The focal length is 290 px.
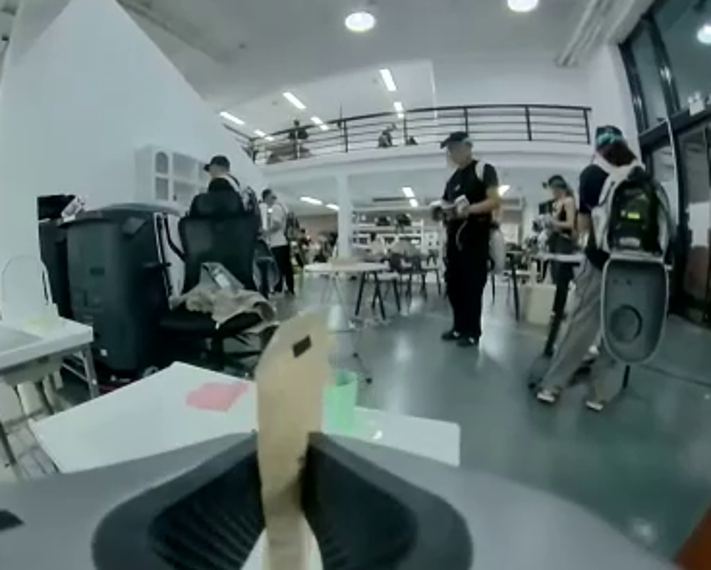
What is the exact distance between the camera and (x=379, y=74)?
6.295 meters

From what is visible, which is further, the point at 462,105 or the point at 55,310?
the point at 462,105

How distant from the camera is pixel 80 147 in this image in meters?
1.657

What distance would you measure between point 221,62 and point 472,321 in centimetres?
761.8

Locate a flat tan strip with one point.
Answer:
[290, 354]

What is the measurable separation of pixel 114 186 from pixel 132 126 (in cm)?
69.7

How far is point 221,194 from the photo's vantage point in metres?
1.636

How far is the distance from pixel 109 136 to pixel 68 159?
0.520 metres

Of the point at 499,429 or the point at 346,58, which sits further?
the point at 346,58

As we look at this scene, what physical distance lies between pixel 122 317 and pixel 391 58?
270.42 inches

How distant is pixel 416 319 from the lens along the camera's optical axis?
3.090 m

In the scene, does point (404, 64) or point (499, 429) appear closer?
point (499, 429)

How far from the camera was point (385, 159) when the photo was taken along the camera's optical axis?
229.25 inches

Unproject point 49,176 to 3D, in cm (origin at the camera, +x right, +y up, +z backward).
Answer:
(-232.0, 88.9, -141.6)

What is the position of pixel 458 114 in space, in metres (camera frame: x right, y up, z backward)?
(2.225, 3.450, -5.547)

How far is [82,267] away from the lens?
3.766ft

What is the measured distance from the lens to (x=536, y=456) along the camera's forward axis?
1.081 m

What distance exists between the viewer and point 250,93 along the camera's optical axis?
6145 millimetres
